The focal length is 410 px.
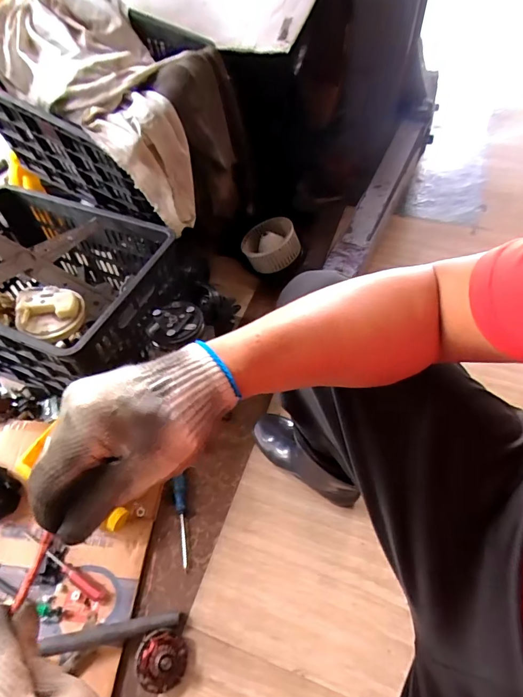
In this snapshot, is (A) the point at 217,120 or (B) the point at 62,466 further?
(A) the point at 217,120

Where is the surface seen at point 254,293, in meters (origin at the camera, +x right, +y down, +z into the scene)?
(-0.020, -0.154, 1.133)

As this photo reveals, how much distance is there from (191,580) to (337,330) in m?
0.624

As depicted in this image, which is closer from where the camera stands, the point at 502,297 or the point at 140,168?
the point at 502,297

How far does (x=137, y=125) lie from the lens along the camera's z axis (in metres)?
0.765

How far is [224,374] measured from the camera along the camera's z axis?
0.870 ft

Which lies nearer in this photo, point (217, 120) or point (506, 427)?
point (506, 427)

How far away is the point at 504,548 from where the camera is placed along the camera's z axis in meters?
0.382

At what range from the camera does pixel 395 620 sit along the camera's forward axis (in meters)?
0.675

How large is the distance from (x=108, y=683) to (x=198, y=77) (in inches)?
41.96

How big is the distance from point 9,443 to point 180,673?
22.03 inches

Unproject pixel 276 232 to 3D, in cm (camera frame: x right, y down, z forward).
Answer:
(3.9, -31.2, 109.2)

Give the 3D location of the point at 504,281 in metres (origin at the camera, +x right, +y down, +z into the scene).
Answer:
(0.170, -0.047, 0.284)

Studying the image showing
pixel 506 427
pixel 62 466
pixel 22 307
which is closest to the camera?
pixel 62 466

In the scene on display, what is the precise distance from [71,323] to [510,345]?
2.299 feet

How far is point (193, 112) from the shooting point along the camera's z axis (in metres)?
0.808

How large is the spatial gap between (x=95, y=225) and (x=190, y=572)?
0.724 metres

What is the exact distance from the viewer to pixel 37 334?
2.401ft

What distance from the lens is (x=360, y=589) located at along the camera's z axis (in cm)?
70.2

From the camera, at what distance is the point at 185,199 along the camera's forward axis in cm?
89.1

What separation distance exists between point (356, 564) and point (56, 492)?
65.5 centimetres

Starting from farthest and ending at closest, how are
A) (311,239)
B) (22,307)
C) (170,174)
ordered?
(311,239) → (170,174) → (22,307)

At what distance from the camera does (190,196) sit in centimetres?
89.1
